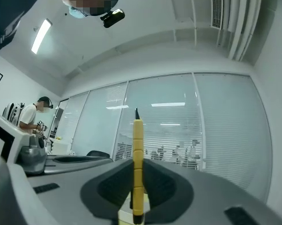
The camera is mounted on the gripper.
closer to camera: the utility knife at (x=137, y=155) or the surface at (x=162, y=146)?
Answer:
The utility knife at (x=137, y=155) sits closer.
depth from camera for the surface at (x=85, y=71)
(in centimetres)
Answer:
Estimated at 255.9 centimetres.
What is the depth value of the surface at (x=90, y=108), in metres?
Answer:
The camera is 1.578 metres from the surface at (x=90, y=108).
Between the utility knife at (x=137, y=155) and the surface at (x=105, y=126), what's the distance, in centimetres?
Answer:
About 127.0 centimetres.
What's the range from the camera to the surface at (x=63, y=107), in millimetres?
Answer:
It's 2296 millimetres away.
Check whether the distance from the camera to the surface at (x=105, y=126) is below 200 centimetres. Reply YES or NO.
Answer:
YES.
